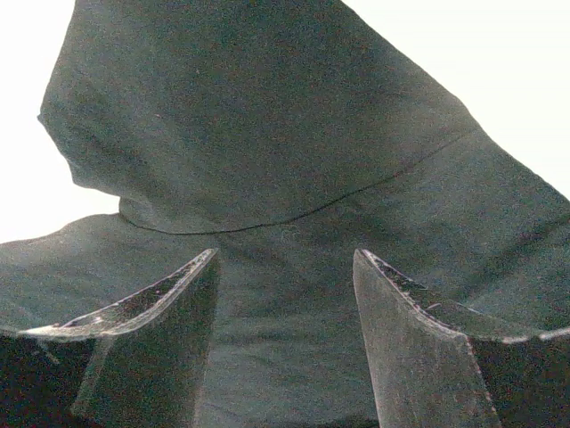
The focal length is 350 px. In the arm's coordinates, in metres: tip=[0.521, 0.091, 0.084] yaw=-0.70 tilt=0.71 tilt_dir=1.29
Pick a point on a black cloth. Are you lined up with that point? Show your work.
Black cloth: at (265, 133)
Spot straight below the gripper: (319, 219)
Gap right in the image ~ -0.031 m
Gap up in the image ~ 0.050 m
Image right, in the arm's axes = (cos(yaw), sin(yaw)) = (cos(-0.70), sin(-0.70)) = (0.765, -0.644)
Image up, in the arm's axes = (-sin(yaw), cos(yaw)) = (0.644, 0.765)
Move = gap right * image right + gap up * image up = -0.031 * (0.765, -0.644) + 0.050 * (0.644, 0.765) = (0.008, 0.058) m
Goal = tip + move = (0.521, 0.091) + (0.008, 0.058) = (0.529, 0.149) m
Length of the move = sqrt(0.008**2 + 0.058**2) = 0.059 m
Lined up (within 0.02 m)? 0.059 >= 0.02, so no
